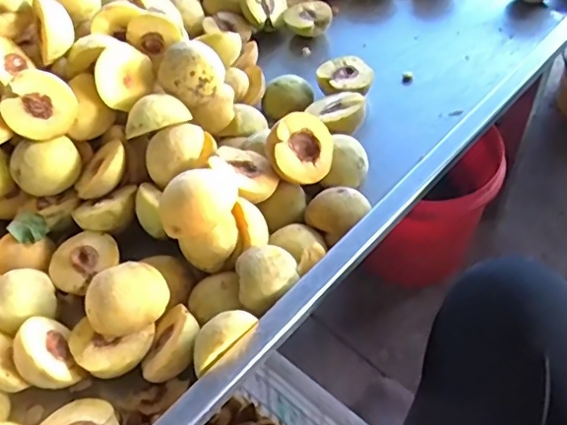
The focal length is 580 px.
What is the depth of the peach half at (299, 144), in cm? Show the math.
Edges: (299, 111), (300, 185)
Real span ≈ 7.3 cm
Span in pixels = √((300 - 299)² + (185 - 111)²) = 74 px
Depth = focal length × real span / span in pixels = 580 × 7.3 / 74 = 57.2 cm
